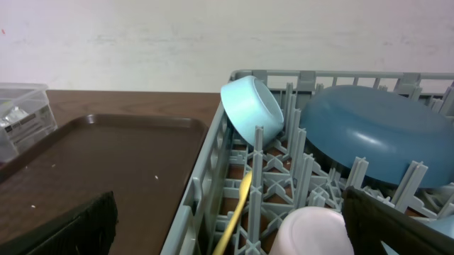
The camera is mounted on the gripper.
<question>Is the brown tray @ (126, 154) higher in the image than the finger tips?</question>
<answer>Yes.</answer>
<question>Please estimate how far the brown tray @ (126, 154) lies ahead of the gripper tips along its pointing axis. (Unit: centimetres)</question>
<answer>About 26.8 cm.</answer>
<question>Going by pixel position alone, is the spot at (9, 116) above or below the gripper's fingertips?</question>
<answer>Above.</answer>
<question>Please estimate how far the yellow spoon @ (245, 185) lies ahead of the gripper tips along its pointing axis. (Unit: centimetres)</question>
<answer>About 15.7 cm.</answer>
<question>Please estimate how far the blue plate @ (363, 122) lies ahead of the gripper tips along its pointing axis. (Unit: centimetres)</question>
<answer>About 17.9 cm.</answer>
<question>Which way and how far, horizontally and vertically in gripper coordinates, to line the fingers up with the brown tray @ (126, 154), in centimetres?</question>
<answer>Left by 17.2 cm / down by 13.9 cm.</answer>
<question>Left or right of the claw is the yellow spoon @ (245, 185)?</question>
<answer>Right.</answer>
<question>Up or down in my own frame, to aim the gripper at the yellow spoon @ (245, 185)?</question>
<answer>Down.</answer>
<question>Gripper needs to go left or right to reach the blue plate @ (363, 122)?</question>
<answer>Right.</answer>
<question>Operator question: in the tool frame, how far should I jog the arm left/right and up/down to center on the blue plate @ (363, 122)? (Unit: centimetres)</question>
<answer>Right by 16.4 cm / down by 3.8 cm.</answer>
